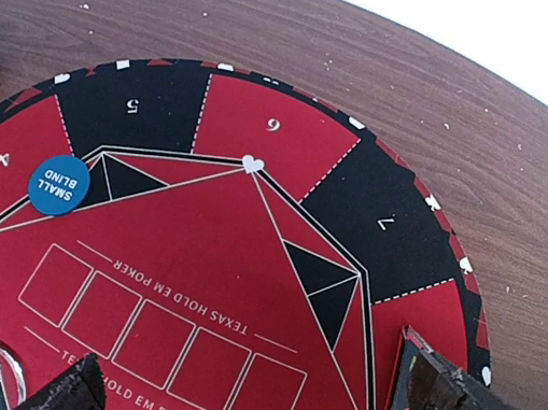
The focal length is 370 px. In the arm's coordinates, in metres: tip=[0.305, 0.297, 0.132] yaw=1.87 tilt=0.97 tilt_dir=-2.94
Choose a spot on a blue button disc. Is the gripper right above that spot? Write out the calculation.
Blue button disc: pixel (59, 184)
Spot straight below the gripper: (233, 384)
Error right in the picture: about -0.126 m
Error up in the picture: about 0.123 m
Picture right, in the arm's axes = (cos(yaw), sin(yaw)) = (cos(1.87), sin(1.87)) = (-0.295, 0.956)
Picture up, in the arm's axes = (-sin(yaw), cos(yaw)) = (-0.956, -0.295)
Move = error right * picture right + error up * picture up = -0.126 * (-0.295, 0.956) + 0.123 * (-0.956, -0.295) = (-0.080, -0.157) m
Target = tip + move = (0.305, 0.297) + (-0.080, -0.157) = (0.225, 0.140) m
Distance to move = sqrt((-0.080)^2 + (-0.157)^2) = 0.176 m
Lined up (within 0.02 m)? 0.176 >= 0.02, so no
